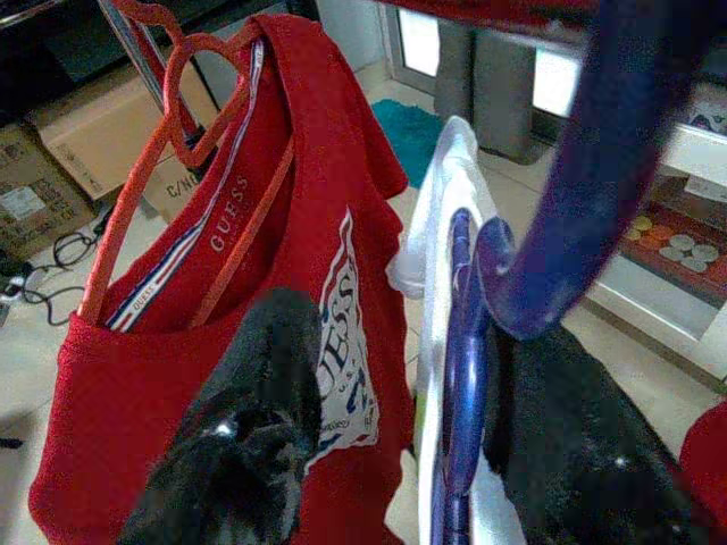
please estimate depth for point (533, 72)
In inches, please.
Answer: 39.9
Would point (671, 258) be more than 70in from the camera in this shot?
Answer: nope
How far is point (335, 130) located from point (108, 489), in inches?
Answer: 9.3
